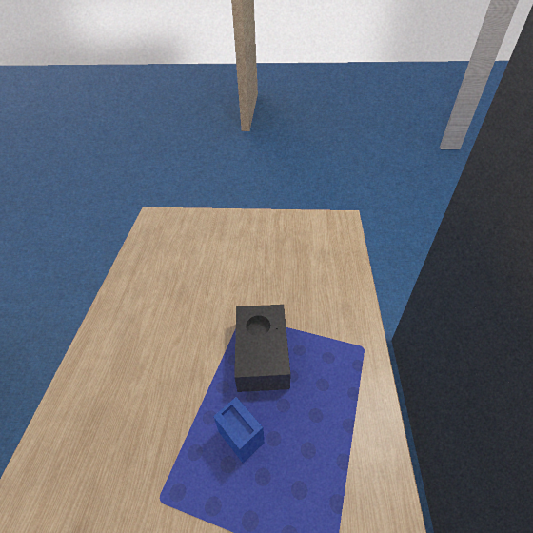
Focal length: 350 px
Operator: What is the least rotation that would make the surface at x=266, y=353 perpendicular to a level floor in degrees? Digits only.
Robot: 90
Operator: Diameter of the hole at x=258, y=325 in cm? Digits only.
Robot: 4.6
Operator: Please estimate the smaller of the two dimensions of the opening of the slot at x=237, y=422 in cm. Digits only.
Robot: 2.1
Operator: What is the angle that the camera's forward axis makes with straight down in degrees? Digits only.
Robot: 45
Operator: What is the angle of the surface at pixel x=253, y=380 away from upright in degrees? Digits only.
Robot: 2
